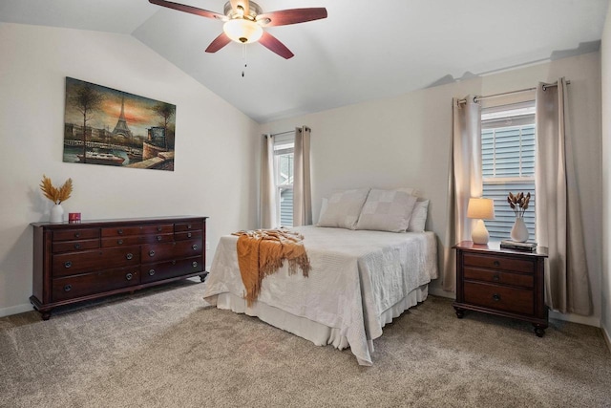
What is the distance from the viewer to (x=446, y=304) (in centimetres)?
303

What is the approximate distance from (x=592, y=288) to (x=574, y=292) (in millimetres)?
148

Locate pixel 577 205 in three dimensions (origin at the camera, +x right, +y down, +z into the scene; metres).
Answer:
(2.28, 0.02, 2.53)

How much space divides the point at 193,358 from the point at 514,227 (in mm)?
2779

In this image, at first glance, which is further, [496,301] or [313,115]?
[313,115]

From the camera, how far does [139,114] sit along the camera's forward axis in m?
3.67

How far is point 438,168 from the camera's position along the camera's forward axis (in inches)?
132

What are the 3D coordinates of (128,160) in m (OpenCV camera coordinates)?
(-2.11, -0.52, 3.59)

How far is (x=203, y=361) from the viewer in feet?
6.35

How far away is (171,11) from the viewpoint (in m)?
3.04

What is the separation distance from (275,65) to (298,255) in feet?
8.11

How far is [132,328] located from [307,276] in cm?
152

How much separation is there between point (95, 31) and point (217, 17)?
2.05 m

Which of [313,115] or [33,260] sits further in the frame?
[313,115]

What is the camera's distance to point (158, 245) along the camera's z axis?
3441 millimetres

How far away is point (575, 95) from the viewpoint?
2.60 meters

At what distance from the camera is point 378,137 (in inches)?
151

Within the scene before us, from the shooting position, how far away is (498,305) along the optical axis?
8.13 ft

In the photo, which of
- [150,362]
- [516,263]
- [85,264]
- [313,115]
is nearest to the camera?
[150,362]

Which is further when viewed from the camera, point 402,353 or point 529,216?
point 529,216

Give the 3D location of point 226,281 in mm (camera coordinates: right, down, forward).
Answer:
(-743, 730, 2846)

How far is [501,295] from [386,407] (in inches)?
61.4

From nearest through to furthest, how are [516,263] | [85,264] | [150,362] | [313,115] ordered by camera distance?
[150,362], [516,263], [85,264], [313,115]
